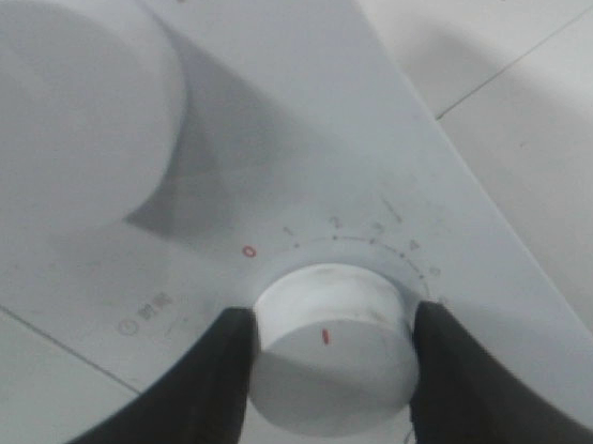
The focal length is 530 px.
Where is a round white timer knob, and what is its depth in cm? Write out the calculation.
Pixel: (336, 368)
Edge pixels: (334, 264), (334, 435)
Span in the image = 435 - 264 = 171 px
Physical span ≈ 3.7 cm
Distance = focal length · physical span / span in the image = 530 · 3.7 / 171 = 11.5 cm
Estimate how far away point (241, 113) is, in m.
0.099
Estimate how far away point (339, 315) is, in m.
0.105
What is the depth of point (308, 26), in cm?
9.3
